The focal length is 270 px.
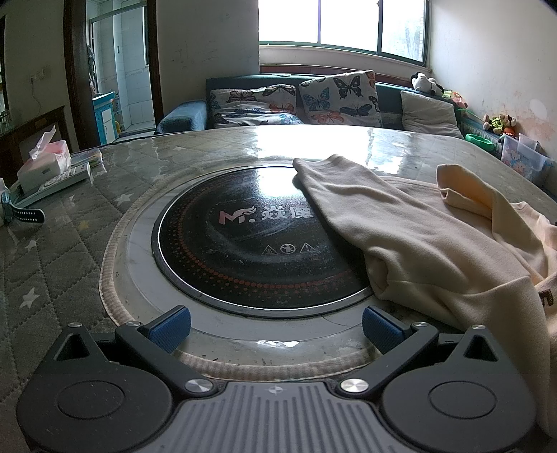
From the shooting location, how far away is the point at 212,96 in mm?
1609

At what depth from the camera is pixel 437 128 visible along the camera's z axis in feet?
5.888

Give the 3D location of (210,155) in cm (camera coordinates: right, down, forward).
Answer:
(-9.7, -10.4, 36.9)

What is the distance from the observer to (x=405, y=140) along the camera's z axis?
18.99 inches

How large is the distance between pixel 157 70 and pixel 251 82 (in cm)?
69.8

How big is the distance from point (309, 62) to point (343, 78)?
788 mm

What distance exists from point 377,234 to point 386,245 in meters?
0.013

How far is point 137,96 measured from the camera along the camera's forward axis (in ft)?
9.435

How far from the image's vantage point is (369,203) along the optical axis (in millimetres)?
245

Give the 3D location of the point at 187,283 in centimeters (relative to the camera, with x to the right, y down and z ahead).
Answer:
(-6.2, 3.8, 17.2)

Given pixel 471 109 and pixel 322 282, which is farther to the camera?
pixel 471 109

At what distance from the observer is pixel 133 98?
113.89 inches

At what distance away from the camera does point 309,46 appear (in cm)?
215.7

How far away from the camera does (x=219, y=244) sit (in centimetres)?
20.7

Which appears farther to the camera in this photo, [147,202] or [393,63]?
[393,63]

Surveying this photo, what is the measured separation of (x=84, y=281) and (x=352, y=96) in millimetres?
1965

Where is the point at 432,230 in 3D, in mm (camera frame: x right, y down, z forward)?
(121, 2, 185)

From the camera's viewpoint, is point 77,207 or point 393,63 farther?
point 393,63

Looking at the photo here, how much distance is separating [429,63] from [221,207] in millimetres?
3286

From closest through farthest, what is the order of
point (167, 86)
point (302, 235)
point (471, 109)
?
point (302, 235) → point (167, 86) → point (471, 109)

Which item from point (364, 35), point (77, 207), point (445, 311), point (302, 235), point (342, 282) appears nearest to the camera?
point (445, 311)

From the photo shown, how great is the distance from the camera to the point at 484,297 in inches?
4.75

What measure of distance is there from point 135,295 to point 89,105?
2.325m
